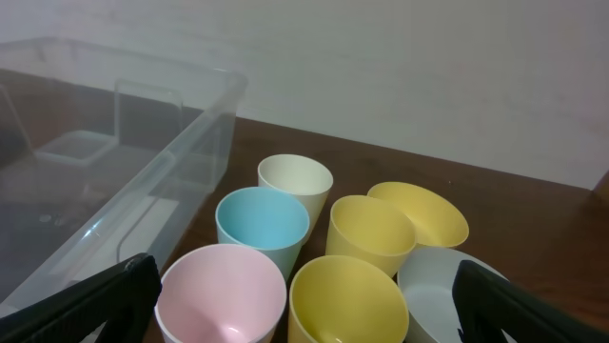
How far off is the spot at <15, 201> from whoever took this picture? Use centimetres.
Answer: 32.4 centimetres from the camera.
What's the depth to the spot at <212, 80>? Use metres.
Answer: Somewhere near 0.402 metres.
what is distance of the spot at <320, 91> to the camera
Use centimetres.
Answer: Maybe 57.7 centimetres.
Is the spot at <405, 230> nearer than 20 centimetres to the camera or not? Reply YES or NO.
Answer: NO.
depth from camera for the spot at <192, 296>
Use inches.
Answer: Its depth is about 8.6 inches.
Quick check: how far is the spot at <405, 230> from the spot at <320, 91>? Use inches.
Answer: 14.2 inches or so.
